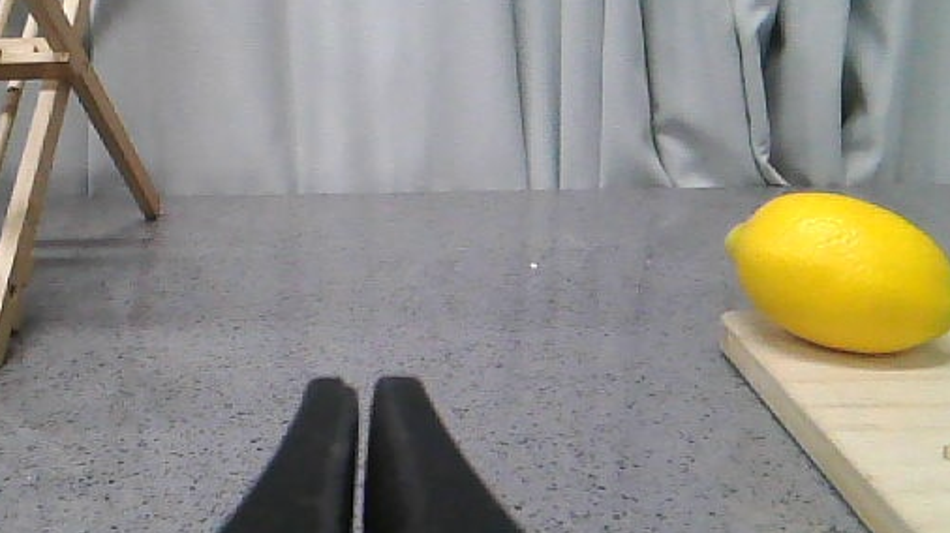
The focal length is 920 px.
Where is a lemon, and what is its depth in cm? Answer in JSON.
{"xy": [847, 271], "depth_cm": 36.9}
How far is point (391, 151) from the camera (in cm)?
78.2
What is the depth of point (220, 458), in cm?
36.6
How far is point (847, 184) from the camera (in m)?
0.751
